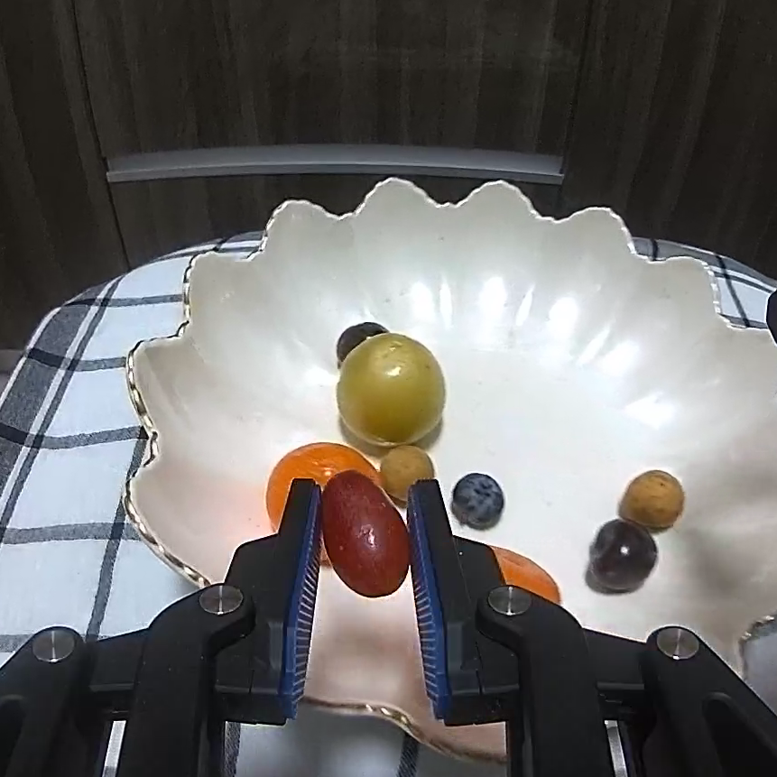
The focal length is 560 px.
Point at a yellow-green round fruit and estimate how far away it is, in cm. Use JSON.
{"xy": [393, 382], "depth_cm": 22.2}
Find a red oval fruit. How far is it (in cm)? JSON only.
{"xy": [367, 541], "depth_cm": 10.7}
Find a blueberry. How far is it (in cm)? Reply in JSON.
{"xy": [623, 553], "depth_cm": 18.3}
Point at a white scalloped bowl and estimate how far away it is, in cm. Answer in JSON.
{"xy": [593, 365], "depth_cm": 28.2}
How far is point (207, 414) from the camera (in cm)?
21.8
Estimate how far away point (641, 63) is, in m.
0.524
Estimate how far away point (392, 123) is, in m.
0.606
